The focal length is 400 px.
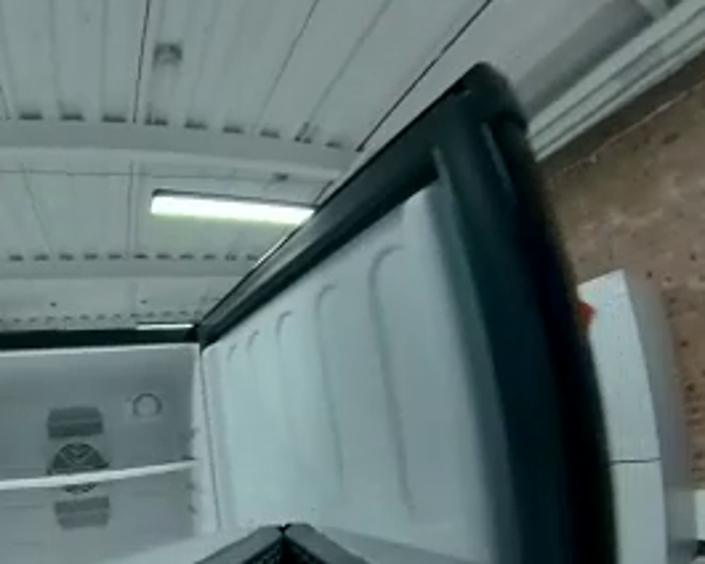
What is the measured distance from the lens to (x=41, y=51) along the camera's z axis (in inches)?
58.26

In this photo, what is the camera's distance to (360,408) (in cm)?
23.4

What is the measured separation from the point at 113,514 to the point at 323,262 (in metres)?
0.570

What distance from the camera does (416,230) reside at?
0.205 m

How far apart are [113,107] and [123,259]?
2.035 m

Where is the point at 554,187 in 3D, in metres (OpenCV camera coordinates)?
(1.392, -0.661, 2.704)

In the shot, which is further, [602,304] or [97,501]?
[602,304]

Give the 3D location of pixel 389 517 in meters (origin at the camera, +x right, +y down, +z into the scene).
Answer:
(0.024, 0.131, 0.205)

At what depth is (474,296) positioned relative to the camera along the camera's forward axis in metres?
0.168

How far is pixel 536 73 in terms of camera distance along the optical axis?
243.2 centimetres

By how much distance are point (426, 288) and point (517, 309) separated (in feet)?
0.178

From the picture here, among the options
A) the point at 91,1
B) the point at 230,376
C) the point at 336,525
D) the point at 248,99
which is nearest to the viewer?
the point at 336,525

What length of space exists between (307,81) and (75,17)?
1.249 metres

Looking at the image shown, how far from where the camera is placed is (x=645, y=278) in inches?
84.73

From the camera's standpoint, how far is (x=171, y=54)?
1795 millimetres

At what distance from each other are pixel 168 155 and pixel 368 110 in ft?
4.210

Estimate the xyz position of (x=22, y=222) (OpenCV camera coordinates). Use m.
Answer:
(-2.588, -0.555, 2.576)

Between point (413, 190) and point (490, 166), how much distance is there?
5.1cm

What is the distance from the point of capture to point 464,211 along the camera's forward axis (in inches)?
6.72

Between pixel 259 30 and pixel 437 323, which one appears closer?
pixel 437 323

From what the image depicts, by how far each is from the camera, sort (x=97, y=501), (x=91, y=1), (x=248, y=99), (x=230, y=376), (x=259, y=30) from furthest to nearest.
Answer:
(x=248, y=99)
(x=259, y=30)
(x=91, y=1)
(x=97, y=501)
(x=230, y=376)

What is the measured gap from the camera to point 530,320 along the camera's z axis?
0.482 ft

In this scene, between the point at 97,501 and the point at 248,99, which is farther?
the point at 248,99
